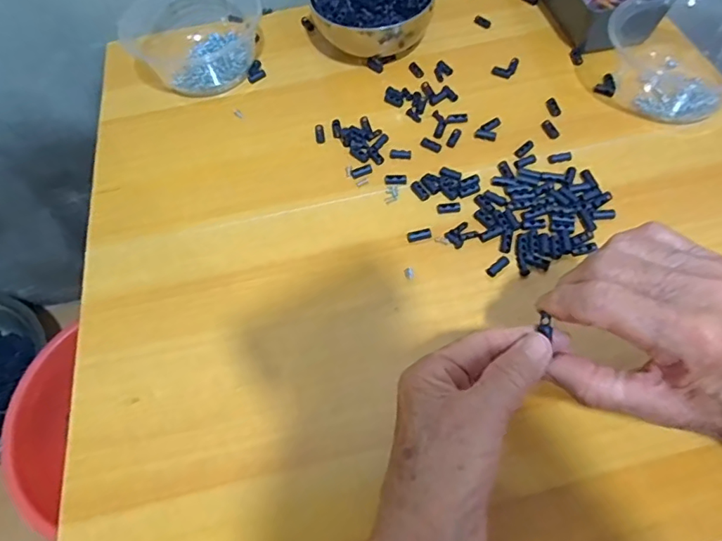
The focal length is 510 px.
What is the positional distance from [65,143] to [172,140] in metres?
0.30

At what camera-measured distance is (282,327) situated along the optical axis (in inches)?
14.86

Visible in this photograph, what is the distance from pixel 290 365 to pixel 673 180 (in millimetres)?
344

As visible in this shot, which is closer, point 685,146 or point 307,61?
point 685,146

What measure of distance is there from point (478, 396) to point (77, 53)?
60.3cm

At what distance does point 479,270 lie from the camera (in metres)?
0.39

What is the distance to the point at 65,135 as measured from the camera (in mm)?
676

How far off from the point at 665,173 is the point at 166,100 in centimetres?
47.0

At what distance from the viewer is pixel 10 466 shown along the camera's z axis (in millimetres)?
712

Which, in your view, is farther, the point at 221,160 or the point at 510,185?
the point at 221,160

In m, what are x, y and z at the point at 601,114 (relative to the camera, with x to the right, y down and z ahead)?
(0.223, -0.145, 0.462)

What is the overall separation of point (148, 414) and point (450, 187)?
0.937 ft

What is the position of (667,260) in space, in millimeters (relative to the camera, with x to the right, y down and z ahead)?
(152, -5, 249)

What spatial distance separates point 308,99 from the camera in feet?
1.64

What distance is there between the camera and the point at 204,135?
19.26 inches

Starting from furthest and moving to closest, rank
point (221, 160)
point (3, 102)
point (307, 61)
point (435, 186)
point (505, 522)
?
point (3, 102) > point (307, 61) > point (221, 160) > point (435, 186) > point (505, 522)

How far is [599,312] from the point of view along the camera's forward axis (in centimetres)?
23.7

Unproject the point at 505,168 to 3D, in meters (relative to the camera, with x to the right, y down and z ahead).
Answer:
(0.124, -0.088, 0.435)

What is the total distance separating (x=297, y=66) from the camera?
0.53m

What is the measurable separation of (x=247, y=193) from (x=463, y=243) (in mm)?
193

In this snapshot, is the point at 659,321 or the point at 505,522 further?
the point at 505,522

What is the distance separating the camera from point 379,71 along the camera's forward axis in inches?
20.30

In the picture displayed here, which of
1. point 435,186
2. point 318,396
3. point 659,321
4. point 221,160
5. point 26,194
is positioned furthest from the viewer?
point 26,194
